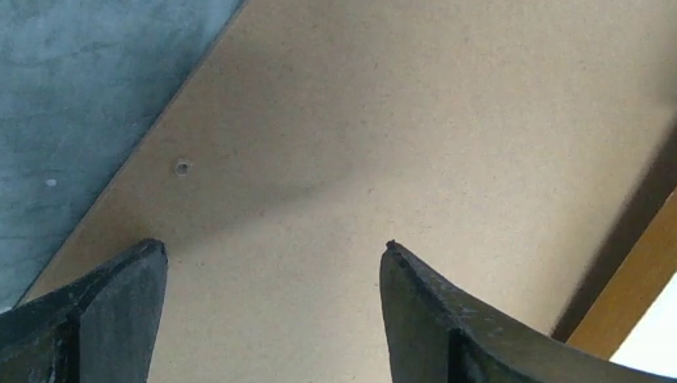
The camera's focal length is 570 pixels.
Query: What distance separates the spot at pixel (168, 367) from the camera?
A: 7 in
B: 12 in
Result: A
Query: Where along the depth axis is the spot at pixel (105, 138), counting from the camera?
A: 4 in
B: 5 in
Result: B
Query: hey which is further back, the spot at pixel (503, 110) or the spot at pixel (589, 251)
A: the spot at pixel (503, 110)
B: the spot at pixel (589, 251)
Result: B
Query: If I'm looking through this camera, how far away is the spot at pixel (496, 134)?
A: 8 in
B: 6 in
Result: A
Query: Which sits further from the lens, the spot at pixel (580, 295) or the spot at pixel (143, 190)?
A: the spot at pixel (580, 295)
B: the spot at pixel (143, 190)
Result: A
